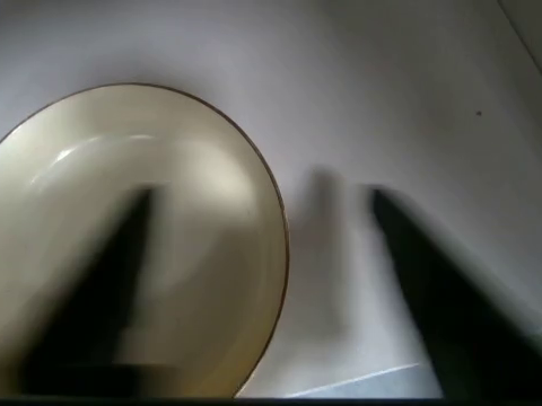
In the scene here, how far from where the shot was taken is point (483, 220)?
0.168 metres

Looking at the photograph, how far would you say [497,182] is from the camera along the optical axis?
170 millimetres

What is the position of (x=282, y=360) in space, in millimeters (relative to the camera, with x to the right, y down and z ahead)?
(5, 70, 164)

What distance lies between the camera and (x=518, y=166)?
6.71 inches

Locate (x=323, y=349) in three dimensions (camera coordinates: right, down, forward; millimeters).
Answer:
(23, 65, 164)

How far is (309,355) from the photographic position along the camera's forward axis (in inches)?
6.46

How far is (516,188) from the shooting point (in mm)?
168

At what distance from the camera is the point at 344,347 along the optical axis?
0.539 feet

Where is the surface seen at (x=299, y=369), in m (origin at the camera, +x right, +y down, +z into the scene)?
(0.012, 0.074, 0.163)

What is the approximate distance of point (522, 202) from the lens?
0.546 ft

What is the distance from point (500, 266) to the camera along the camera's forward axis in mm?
166

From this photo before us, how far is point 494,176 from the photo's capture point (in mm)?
171
